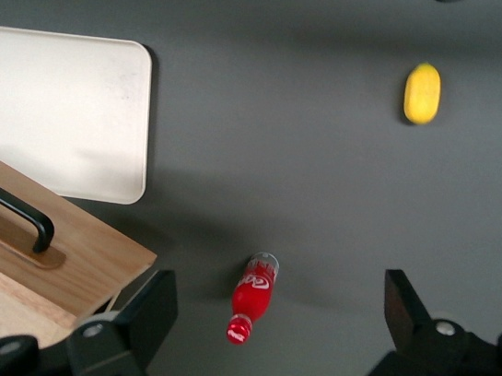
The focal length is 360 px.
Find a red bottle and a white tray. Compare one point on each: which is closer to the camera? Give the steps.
Red bottle: at (251, 298), depth ~ 47.6 cm
White tray: at (64, 110), depth ~ 58.8 cm
Comparison: 47.6 < 58.8
Answer: red bottle
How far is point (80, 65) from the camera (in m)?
0.576
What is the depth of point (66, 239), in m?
0.378
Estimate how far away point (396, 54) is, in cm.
55.0
